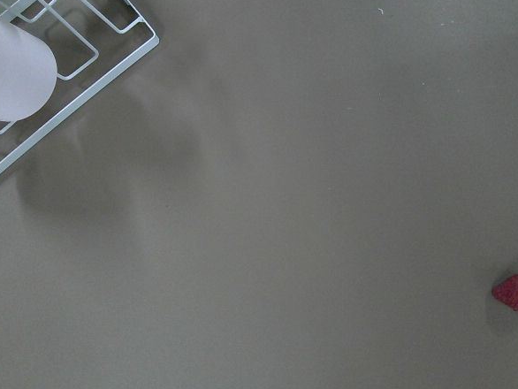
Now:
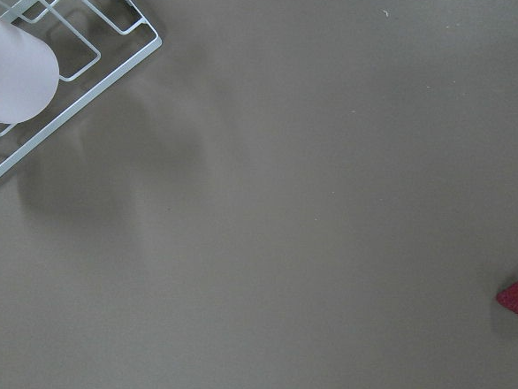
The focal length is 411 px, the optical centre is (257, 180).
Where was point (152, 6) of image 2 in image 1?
[149, 5]
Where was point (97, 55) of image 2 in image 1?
[95, 53]
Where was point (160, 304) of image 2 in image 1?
[158, 300]
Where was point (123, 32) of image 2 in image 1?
[120, 30]
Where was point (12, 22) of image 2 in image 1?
[11, 21]
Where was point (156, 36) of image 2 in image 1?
[153, 35]
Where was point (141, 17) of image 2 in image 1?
[139, 16]
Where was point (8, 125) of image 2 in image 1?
[7, 123]
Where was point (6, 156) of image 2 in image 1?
[5, 154]
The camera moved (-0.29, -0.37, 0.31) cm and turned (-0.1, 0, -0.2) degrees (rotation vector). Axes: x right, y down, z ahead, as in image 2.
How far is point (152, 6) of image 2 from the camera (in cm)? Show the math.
In image 1: (149, 5)
Lens distortion: small
With the camera's turn undone = (149, 5) rotated by (0.1, 0, 0.2) degrees = (150, 4)
Shift in x = 150 - 152 = -2 px, too small to triangulate
Depth ≈ 42.1 cm
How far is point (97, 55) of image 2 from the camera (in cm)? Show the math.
In image 1: (95, 53)
Lens distortion: small
With the camera's turn undone = (95, 53) rotated by (0.1, 0, 0.2) degrees = (95, 52)
Shift in y = 52 - 55 = -3 px, too small to triangulate
Depth ≈ 40.4 cm
